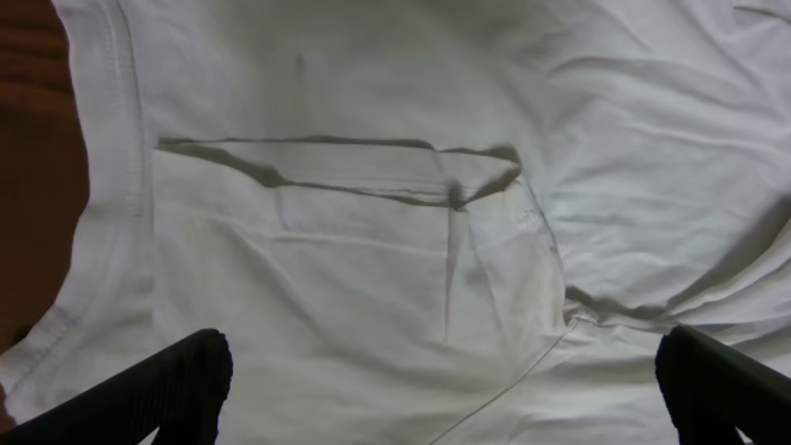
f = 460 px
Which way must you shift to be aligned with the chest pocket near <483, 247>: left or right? In this image, the chest pocket near <483, 247> sits on the gripper's right.
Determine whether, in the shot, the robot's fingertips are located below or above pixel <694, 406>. In the shot, the robot's fingertips are above pixel <694, 406>.
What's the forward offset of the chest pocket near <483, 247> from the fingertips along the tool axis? The remaining forward travel before the fingers are even with the chest pocket near <483, 247> is 11.5 centimeters.
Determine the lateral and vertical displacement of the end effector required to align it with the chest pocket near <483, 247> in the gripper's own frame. To center the chest pocket near <483, 247> on the tool axis, the gripper moves 2.0 centimeters to the right and 5.0 centimeters down.
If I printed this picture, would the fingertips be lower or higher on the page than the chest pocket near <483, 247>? In the picture, the fingertips appear lower than the chest pocket near <483, 247>.
